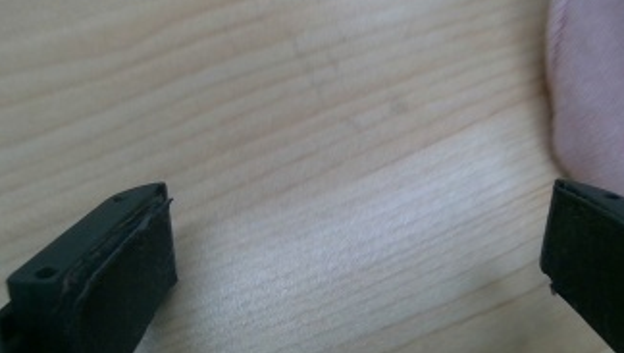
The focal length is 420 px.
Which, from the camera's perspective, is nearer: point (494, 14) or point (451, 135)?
point (451, 135)

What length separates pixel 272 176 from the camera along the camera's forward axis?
0.364ft

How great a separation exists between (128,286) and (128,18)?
96 mm

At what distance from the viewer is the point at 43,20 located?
128mm

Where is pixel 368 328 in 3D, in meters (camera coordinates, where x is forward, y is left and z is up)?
(0.096, -0.013, -0.035)

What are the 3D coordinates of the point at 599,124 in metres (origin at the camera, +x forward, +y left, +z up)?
(0.127, -0.088, 0.016)

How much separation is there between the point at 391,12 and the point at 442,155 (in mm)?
56

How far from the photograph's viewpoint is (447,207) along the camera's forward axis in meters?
0.111

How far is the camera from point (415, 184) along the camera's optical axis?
11.3 cm

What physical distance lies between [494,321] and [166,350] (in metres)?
0.076

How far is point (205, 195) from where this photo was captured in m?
0.107

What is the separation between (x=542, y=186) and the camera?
11.6cm

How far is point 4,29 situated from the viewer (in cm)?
12.5

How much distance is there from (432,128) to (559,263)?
0.051 metres

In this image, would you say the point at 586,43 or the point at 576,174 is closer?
the point at 576,174

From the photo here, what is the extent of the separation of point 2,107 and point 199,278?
0.075m

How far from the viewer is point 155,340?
92 mm

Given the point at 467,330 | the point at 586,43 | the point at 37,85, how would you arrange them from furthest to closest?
the point at 586,43 > the point at 37,85 > the point at 467,330

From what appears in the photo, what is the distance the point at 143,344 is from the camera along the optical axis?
0.301 ft

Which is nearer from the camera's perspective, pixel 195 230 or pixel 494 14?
pixel 195 230

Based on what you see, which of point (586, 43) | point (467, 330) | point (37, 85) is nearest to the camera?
point (467, 330)

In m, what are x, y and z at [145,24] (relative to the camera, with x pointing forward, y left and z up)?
(0.130, 0.052, 0.048)

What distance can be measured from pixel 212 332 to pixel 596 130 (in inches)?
4.86
